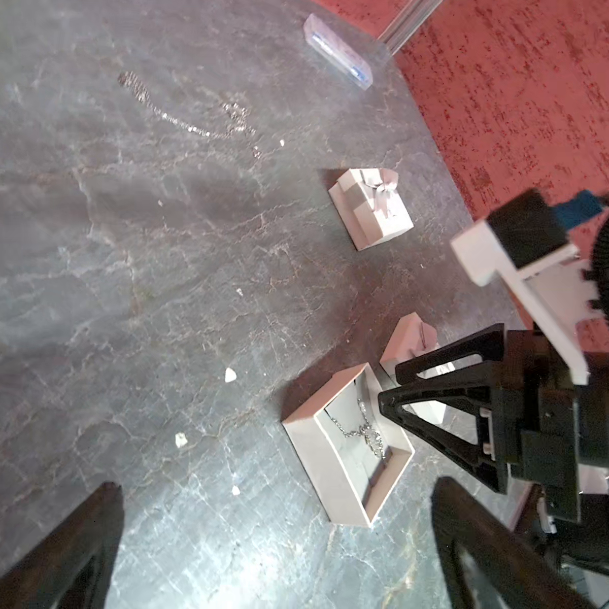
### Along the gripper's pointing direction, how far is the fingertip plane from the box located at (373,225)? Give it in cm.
28.1

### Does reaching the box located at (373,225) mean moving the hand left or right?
right

